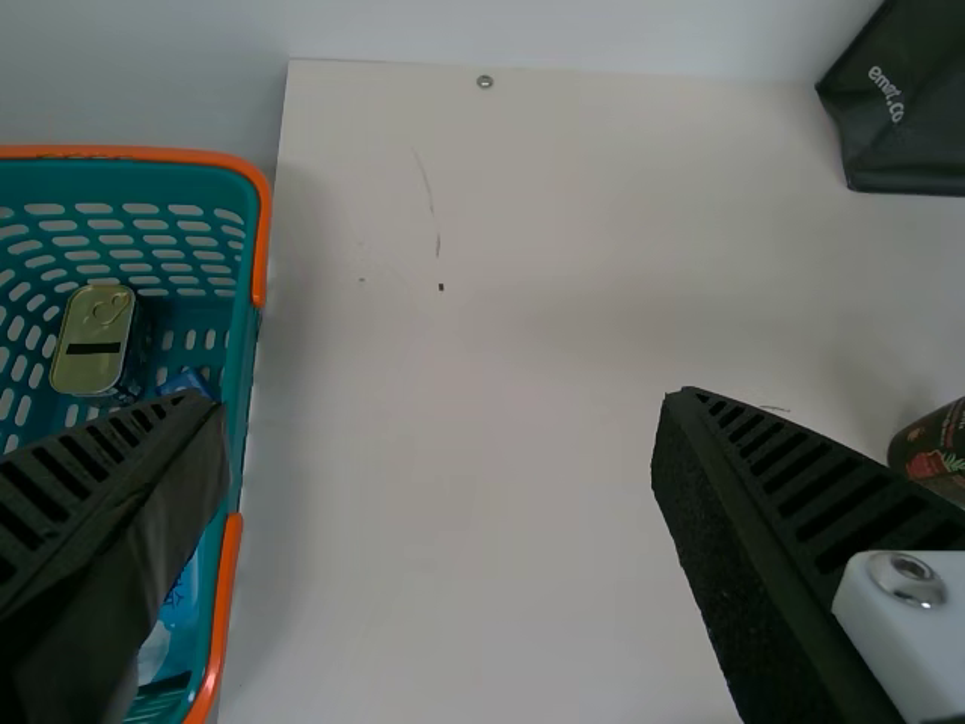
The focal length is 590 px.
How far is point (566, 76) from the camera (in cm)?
52.0
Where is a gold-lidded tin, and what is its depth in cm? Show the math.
Location: (101, 343)
Edge pixels: (93, 402), (109, 286)
Size in pixels = sqrt((109 - 93)**2 + (402 - 286)**2) = 117 px
Actual size ~ 10.2 cm
Depth = focal length * actual size / size in pixels = 590 * 10.2 / 117 = 51.4 cm
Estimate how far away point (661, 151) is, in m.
0.498
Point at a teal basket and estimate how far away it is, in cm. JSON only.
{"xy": [162, 222], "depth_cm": 45.3}
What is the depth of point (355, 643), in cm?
33.9
